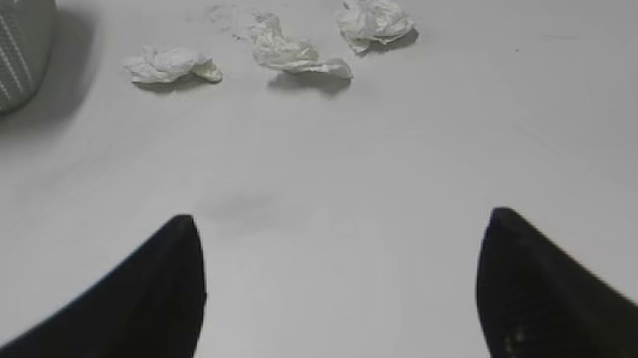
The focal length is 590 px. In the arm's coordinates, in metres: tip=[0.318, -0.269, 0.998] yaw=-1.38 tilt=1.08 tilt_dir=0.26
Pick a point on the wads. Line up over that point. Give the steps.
Wads: at (172, 64)
Where the gripper would land: below the image
Offset right in the image ≈ -0.150 m
Offset up in the image ≈ 0.263 m
Image right, in the arm's axes = (cos(yaw), sin(yaw)) = (cos(-1.38), sin(-1.38)) = (0.190, -0.982)
Image up, in the arm's axes = (-sin(yaw), cos(yaw)) = (0.982, 0.190)
Move = offset right × image right + offset up × image up = -0.150 × (0.190, -0.982) + 0.263 × (0.982, 0.190) = (0.230, 0.197) m
Goal = tip + move = (0.318, -0.269) + (0.230, 0.197) = (0.548, -0.072) m
Distance to move = √(0.230² + 0.197²) = 0.303 m
Lined up before the move (within 0.02 m)? 0.303 ≥ 0.02, so no
